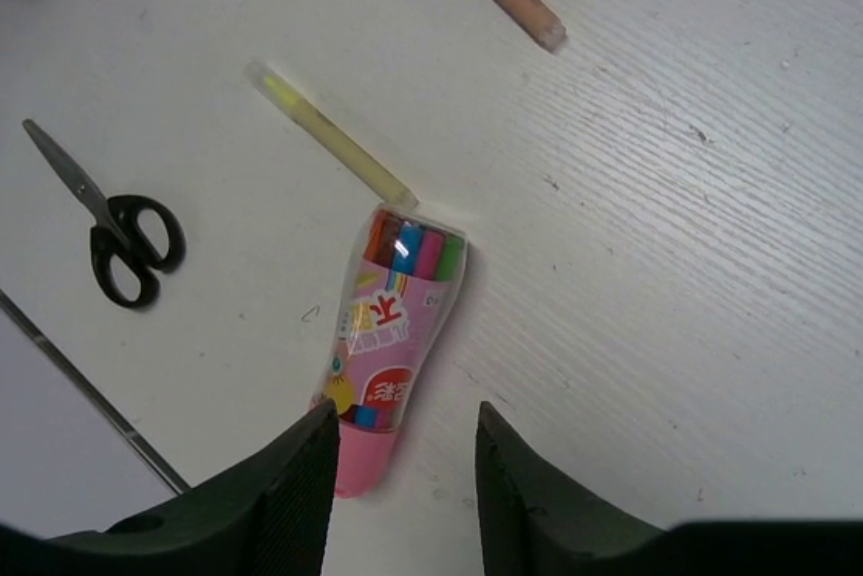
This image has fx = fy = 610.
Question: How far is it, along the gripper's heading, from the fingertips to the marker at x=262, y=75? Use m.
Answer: ~0.230 m

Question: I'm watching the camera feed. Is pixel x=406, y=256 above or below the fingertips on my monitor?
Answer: above

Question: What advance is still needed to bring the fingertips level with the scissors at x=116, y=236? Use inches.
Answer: ~7.5 in

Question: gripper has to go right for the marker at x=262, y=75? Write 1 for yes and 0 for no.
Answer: 0

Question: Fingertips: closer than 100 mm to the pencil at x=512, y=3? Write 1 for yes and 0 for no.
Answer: 0

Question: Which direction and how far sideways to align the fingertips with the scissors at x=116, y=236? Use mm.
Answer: left: 180 mm

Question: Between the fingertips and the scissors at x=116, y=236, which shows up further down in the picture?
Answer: the fingertips

